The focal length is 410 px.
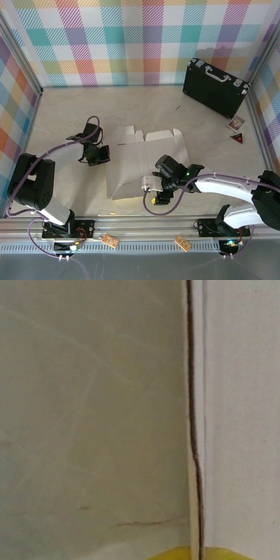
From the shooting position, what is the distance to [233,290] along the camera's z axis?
9.4cm

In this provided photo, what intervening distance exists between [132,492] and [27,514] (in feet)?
0.081

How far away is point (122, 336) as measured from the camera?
9.2cm

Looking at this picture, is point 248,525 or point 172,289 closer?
point 172,289

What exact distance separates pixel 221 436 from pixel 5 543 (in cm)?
5.7

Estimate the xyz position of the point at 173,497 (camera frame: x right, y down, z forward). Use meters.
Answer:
(0.009, 0.020, 0.105)

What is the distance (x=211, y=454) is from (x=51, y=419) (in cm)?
4.0

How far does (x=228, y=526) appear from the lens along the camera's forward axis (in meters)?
0.111

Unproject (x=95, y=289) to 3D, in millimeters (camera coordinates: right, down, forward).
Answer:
(-9, -28, 88)

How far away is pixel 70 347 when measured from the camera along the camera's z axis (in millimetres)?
90

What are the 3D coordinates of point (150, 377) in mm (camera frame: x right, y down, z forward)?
(3, -10, 95)

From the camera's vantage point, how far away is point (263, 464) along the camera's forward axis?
0.108 metres

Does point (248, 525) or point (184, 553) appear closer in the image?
point (184, 553)

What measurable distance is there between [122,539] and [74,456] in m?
0.026

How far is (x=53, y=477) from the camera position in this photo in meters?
0.097

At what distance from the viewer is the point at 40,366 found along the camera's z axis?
0.090 m

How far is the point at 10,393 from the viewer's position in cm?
9.0

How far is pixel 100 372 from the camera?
3.66 inches

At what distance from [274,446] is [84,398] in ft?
0.170

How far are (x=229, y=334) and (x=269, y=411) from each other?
2.3 centimetres
